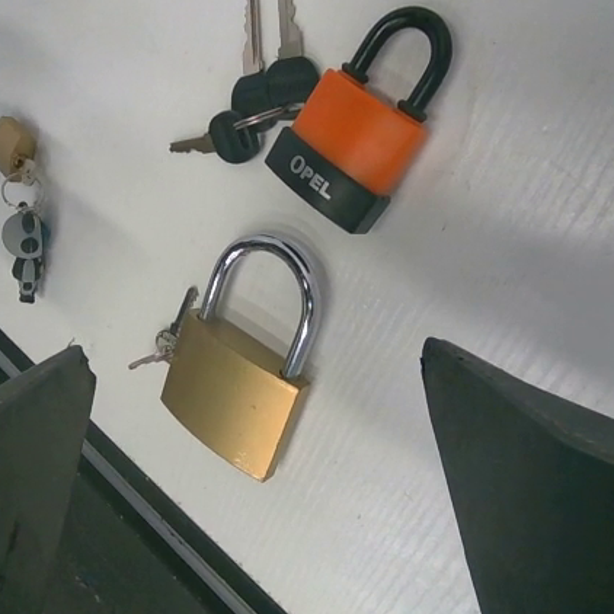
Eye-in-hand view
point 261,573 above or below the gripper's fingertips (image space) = below
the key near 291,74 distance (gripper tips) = 118 mm
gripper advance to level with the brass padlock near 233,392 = 38 mm
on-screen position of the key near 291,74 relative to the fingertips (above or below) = above
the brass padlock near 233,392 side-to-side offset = 11 mm to the left
